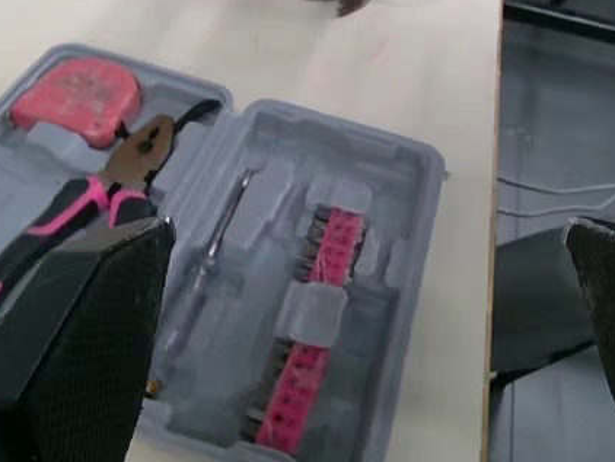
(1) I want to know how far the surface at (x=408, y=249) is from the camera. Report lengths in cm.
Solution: Approximately 29.3 cm
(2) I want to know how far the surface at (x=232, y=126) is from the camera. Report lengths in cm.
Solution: Approximately 32.5 cm
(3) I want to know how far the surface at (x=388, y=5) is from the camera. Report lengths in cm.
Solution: Approximately 43.7 cm
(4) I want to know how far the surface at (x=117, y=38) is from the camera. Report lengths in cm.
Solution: Approximately 37.8 cm
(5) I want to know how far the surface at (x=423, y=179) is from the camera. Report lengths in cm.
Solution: Approximately 31.9 cm
